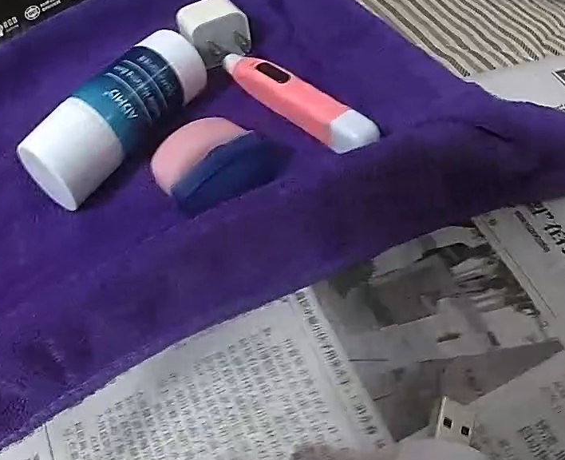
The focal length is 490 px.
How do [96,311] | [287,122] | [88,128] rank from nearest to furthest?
[96,311] → [88,128] → [287,122]

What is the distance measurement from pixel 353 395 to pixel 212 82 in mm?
157

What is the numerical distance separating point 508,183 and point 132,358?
0.132 meters

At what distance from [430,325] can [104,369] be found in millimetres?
100

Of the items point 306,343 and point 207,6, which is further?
point 207,6

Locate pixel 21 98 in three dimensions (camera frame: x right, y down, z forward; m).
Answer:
(-0.153, -0.084, 0.251)

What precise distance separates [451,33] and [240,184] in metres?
0.153

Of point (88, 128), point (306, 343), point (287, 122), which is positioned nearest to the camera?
point (306, 343)

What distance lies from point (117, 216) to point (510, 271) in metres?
0.140

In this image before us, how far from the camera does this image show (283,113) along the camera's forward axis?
18.9 cm

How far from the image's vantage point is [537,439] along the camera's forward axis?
0.364ft

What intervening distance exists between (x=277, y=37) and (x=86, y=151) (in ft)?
0.381

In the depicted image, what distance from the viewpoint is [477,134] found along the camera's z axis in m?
0.135

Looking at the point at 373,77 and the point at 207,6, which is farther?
the point at 207,6

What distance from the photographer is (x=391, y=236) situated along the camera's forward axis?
0.151 meters

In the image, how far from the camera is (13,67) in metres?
0.246

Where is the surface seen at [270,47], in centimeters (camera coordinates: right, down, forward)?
(-0.9, -9.1, 23.3)

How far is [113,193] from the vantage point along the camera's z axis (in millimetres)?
188

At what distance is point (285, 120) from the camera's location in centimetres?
19.6

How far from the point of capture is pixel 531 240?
5.94 inches

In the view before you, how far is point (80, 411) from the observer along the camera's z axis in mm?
140

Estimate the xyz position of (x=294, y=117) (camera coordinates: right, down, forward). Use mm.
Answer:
(3, -43, 184)

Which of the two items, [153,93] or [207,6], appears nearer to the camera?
[153,93]
